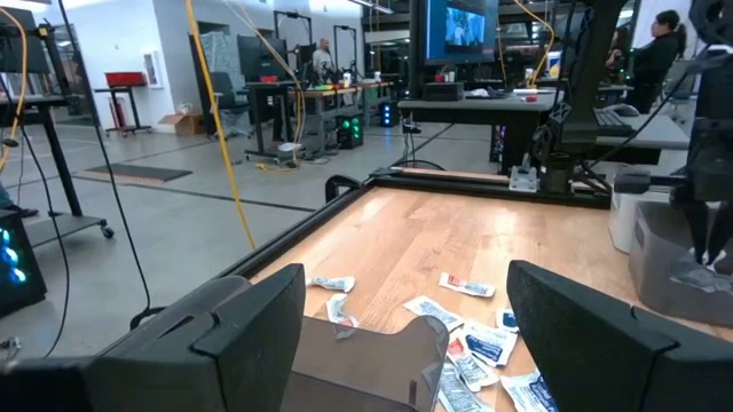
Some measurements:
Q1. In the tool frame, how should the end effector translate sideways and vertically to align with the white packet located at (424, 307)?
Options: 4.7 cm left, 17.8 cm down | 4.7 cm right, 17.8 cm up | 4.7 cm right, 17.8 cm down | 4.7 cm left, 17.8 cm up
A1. 4.7 cm right, 17.8 cm down

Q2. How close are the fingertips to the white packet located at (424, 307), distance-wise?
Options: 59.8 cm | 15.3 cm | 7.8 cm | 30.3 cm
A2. 30.3 cm

